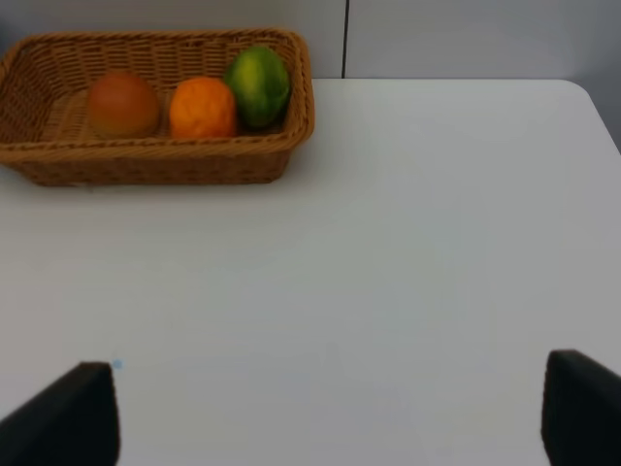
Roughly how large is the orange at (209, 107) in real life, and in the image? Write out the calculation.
True span ≈ 5.5 cm
Endpoints: (170, 107), (235, 107)
Span in the image = 235 − 170 = 65 px
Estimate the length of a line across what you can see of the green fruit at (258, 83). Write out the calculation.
True span ≈ 6.9 cm
Endpoints: (245, 50), (274, 120)
Span in the image = √((274 − 245)² + (120 − 50)²) = 76 px
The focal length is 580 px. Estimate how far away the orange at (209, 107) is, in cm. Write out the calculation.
Distance = focal length × true span / span in the image = 580 × 5.5 / 65 = 49.1 cm
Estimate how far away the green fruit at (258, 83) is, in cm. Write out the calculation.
Distance = focal length × true span / span in the image = 580 × 6.9 / 76 = 52.7 cm
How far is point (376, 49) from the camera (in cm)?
63.1
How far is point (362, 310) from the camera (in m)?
0.45
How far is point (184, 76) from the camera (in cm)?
62.0
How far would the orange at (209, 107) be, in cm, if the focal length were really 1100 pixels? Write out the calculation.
Distance = focal length × true span / span in the image = 1100 × 5.5 / 65 = 93.1 cm
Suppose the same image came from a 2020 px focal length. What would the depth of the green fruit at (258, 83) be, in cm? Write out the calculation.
Distance = focal length × true span / span in the image = 2020 × 6.9 / 76 = 183.4 cm
